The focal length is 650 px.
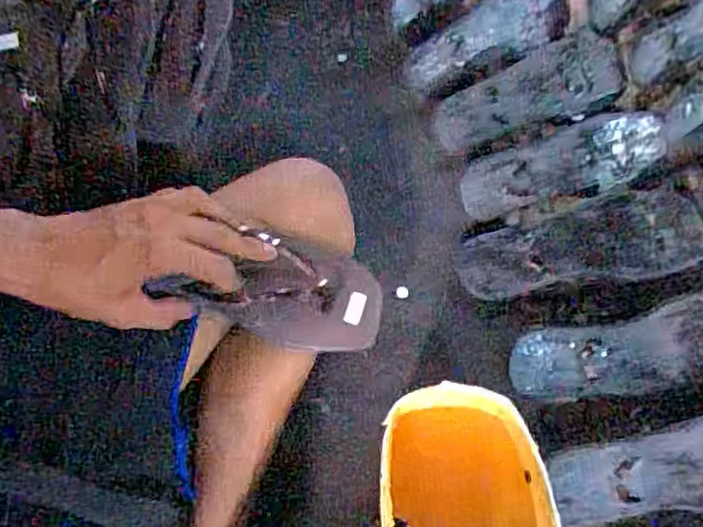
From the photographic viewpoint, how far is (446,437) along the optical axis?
0.51 m

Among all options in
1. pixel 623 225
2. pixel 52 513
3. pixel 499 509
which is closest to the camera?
pixel 52 513

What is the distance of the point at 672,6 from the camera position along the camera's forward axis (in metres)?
0.81

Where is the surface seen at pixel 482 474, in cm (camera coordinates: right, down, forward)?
(10.2, 16.5, 50.8)

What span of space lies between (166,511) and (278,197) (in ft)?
0.88

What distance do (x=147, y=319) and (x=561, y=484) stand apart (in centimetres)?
35.7

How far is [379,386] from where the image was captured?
588 millimetres

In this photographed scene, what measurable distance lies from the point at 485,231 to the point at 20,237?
0.43 m

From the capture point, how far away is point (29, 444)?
42.6 centimetres

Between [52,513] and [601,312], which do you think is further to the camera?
[601,312]

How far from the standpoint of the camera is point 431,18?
0.78 meters

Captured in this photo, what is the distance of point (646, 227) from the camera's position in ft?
2.15

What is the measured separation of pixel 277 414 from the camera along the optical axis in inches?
21.45

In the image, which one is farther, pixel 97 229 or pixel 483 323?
pixel 483 323

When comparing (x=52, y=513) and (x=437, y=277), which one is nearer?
(x=52, y=513)

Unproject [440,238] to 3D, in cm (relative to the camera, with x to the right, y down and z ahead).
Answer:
(9.1, -2.6, 66.2)

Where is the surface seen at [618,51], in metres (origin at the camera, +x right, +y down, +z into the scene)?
(0.317, -0.252, 0.773)

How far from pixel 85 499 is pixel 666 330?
497 mm

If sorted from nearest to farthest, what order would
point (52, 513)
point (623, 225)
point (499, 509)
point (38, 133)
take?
point (52, 513) < point (499, 509) < point (38, 133) < point (623, 225)

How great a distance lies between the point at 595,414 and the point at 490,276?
0.521 ft

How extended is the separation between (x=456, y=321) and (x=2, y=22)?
46.1cm

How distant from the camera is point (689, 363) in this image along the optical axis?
592mm

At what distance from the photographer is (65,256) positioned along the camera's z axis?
0.42 metres
